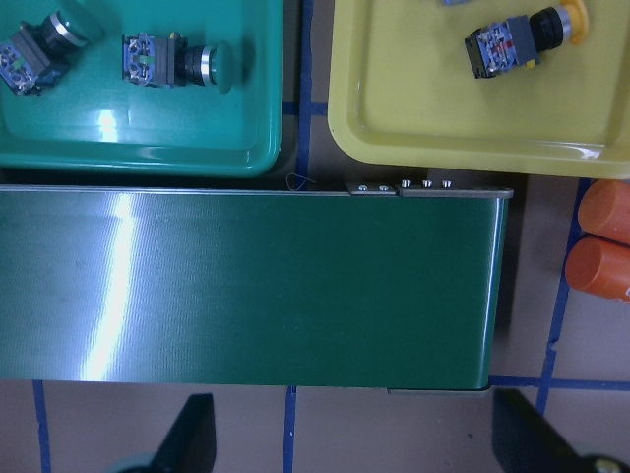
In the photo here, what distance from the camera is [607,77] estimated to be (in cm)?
35.9

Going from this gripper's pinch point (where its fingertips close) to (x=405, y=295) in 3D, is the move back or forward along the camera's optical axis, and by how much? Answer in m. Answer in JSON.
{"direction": "forward", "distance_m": 0.177}

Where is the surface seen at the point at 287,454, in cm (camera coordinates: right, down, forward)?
(-2.9, 21.5, 45.2)

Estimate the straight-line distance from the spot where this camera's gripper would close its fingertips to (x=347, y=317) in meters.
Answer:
0.18

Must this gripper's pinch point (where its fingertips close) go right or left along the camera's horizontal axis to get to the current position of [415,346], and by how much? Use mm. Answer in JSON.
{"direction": "right", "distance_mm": 63}

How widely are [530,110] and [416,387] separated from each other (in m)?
0.24

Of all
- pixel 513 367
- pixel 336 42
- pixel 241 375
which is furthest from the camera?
pixel 513 367

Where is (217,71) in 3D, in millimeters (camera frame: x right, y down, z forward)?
(-72, -119, 330)

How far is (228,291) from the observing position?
338 millimetres

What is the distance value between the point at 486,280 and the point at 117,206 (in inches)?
10.64

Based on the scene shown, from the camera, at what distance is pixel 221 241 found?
1.082 ft

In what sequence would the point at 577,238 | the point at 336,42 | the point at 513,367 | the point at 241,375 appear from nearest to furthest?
1. the point at 336,42
2. the point at 241,375
3. the point at 577,238
4. the point at 513,367

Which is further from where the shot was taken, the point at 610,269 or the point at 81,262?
the point at 610,269

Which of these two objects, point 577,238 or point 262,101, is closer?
point 262,101

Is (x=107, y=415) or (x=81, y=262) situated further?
(x=107, y=415)

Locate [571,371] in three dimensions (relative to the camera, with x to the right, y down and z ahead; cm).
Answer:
(23.7, 12.5, 42.6)

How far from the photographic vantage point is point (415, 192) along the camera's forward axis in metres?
0.32

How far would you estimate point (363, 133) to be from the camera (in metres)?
0.36

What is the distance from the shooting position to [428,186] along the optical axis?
0.33 meters

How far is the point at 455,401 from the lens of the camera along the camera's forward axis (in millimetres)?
436

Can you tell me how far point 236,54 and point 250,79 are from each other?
0.02 meters

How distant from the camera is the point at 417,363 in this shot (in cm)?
34.9

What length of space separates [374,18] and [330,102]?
7.7cm

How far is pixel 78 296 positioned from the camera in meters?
0.34

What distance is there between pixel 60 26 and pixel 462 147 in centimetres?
31.0

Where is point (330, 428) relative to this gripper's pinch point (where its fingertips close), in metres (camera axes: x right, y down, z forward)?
(0.001, 0.128, 0.284)

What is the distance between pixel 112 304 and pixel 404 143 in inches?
9.95
